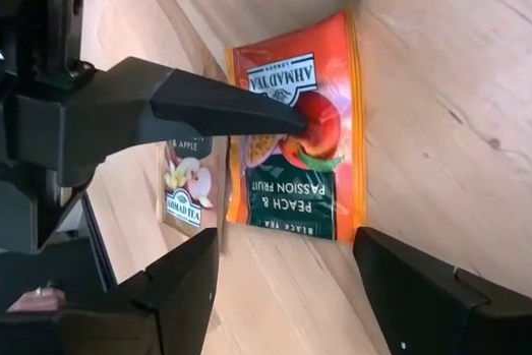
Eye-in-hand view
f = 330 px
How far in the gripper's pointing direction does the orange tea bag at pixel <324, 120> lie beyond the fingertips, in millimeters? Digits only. 20
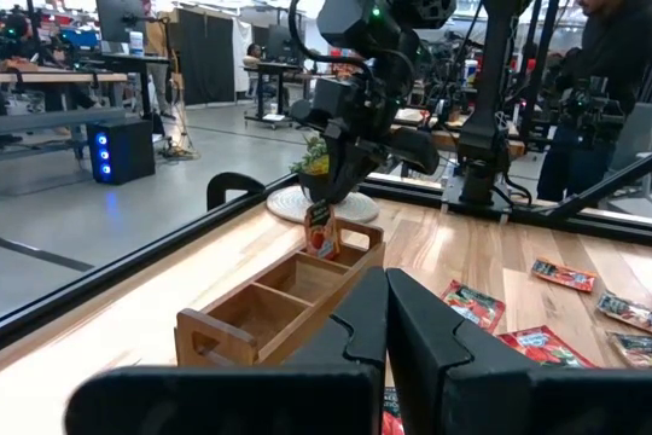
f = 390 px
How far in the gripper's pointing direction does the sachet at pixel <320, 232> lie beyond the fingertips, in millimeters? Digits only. 312
